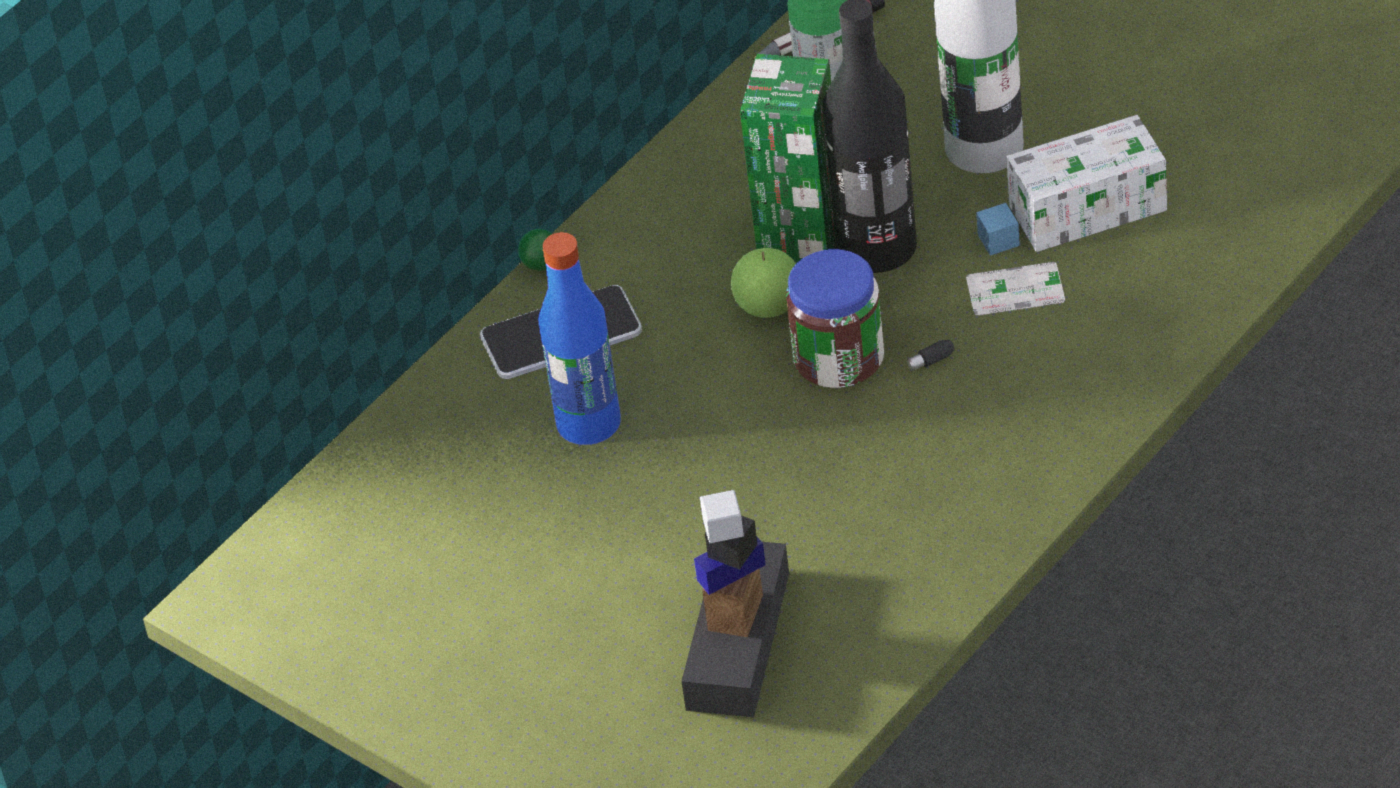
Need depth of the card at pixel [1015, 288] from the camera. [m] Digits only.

4.28

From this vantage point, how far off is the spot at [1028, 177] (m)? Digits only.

4.29

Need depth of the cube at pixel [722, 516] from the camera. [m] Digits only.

3.88

